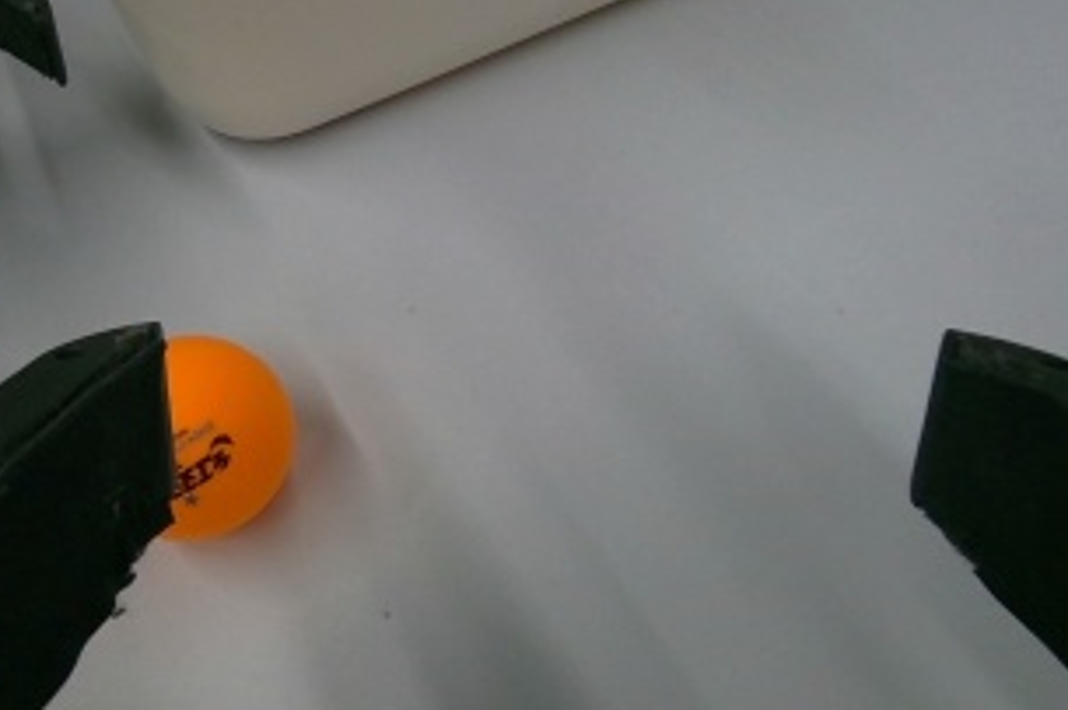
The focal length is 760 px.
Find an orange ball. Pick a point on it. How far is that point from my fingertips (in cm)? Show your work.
Where the fingertips would meet: pixel (524, 334), depth ≈ 11.2 cm
Orange ball: pixel (225, 393), depth ≈ 14.0 cm
Ahead = object depth − fingertip depth = 14.0 − 11.2 = 2.8 cm
Right of the fingertips ≈ -5.3 cm
Down from the fingertips ≈ 1.3 cm
Straight-line distance = √(ahead² + right² + down²) = √(2.8² + (-5.3)² + 1.3²) = 6.1 cm
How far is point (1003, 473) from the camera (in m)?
0.07
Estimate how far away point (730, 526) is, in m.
0.15
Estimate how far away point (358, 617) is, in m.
0.15
